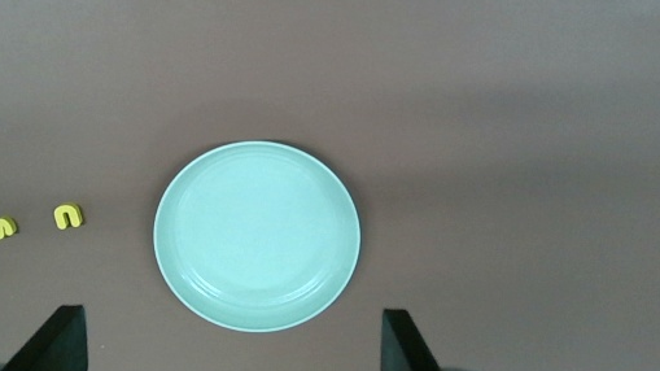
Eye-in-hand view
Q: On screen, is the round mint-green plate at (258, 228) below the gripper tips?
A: no
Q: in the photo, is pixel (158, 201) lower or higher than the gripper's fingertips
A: higher
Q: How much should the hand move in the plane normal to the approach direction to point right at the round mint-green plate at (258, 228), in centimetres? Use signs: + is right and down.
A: [0.1, 7.1]
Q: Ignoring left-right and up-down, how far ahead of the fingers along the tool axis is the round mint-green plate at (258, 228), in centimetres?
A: 33.1
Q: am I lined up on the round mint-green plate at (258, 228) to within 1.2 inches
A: no
